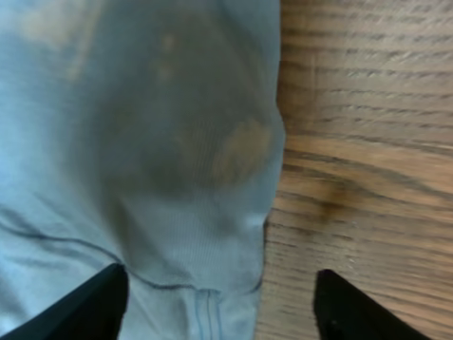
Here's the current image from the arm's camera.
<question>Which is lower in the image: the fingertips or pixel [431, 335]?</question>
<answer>Pixel [431, 335] is lower in the image.</answer>
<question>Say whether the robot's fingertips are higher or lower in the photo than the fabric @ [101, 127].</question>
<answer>In the photo, the robot's fingertips appear lower than the fabric @ [101, 127].</answer>
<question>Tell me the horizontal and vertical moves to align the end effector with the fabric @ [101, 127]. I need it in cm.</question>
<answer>Approximately 3.8 cm to the left and 4.2 cm up.</answer>
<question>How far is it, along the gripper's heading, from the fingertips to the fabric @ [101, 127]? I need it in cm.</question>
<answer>The fabric @ [101, 127]: 2.3 cm.</answer>
